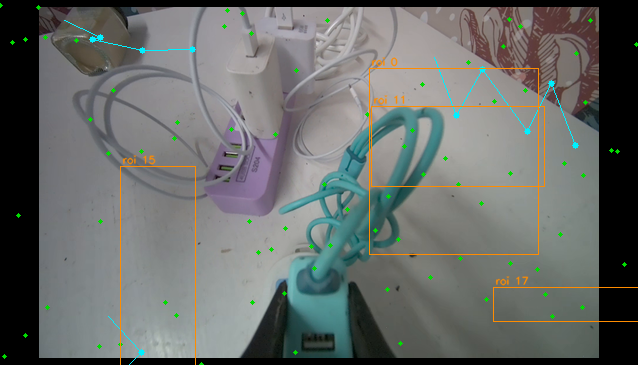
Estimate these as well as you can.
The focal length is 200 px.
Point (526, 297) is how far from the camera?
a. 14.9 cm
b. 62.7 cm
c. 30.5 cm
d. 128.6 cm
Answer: a. 14.9 cm
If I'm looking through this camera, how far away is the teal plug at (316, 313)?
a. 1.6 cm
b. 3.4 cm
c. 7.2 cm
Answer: c. 7.2 cm
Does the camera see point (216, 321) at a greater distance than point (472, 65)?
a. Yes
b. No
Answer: b. No
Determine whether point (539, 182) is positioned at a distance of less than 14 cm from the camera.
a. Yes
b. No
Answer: b. No
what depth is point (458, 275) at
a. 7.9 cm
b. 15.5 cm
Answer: b. 15.5 cm
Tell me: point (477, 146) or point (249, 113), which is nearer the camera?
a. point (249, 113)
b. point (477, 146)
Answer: a. point (249, 113)
